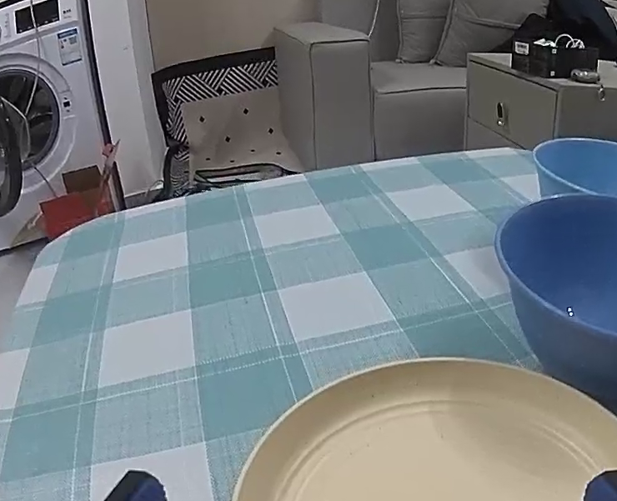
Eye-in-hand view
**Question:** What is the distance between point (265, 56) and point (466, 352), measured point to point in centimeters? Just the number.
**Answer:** 199.8

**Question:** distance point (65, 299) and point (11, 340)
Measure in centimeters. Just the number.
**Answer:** 6.8

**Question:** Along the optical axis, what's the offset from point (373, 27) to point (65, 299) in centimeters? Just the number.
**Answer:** -151.6

